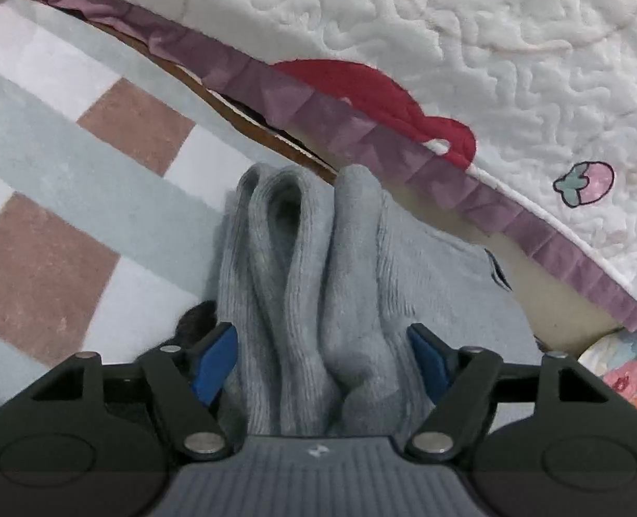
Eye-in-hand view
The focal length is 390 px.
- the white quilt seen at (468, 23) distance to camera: 0.240 metres
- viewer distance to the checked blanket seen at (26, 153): 0.161 metres
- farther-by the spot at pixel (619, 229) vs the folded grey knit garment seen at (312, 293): 0.221 metres
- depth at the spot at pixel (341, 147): 0.337 metres
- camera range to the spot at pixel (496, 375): 0.086 metres
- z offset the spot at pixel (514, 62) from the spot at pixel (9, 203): 0.111 metres
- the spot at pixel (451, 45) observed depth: 0.256 metres
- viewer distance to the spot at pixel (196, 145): 0.257 metres
